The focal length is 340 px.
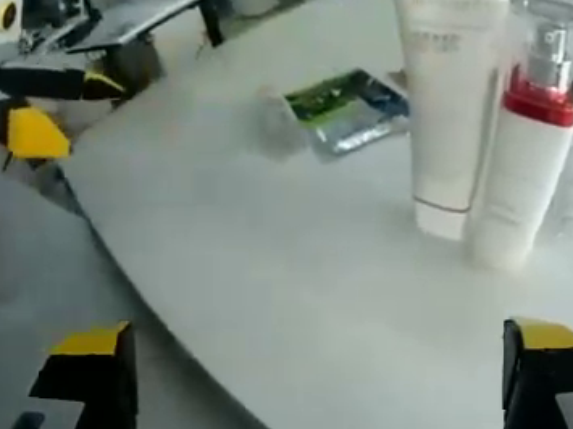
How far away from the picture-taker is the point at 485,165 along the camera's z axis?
16.7 centimetres

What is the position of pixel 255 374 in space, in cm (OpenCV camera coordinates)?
(-2.0, 10.0, 19.7)

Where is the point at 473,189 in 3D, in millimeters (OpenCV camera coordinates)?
(112, -13, 184)

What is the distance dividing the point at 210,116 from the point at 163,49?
5.577 feet

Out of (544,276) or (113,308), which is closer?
(544,276)

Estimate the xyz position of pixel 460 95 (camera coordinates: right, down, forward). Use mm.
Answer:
(85, -57, 146)

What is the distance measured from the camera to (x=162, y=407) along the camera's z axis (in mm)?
196

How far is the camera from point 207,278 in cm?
25.9

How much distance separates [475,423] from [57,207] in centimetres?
42.1

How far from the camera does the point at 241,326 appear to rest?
223 millimetres

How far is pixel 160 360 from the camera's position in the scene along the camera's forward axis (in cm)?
22.1

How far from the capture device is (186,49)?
6.191 ft

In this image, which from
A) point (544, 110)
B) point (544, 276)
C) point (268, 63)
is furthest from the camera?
point (268, 63)

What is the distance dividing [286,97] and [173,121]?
0.167 m

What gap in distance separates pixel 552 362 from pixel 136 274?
29.2 cm

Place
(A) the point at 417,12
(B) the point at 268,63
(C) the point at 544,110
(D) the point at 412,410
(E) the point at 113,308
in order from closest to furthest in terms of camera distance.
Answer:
(C) the point at 544,110 < (A) the point at 417,12 < (D) the point at 412,410 < (E) the point at 113,308 < (B) the point at 268,63

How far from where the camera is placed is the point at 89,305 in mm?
268

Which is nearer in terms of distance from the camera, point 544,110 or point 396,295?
point 544,110

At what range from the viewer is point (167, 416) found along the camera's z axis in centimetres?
19.1

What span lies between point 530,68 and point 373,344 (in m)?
0.171

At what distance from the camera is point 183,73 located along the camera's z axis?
0.596 meters

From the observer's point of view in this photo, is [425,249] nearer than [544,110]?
No

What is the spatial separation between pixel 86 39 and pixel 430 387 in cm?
85.2
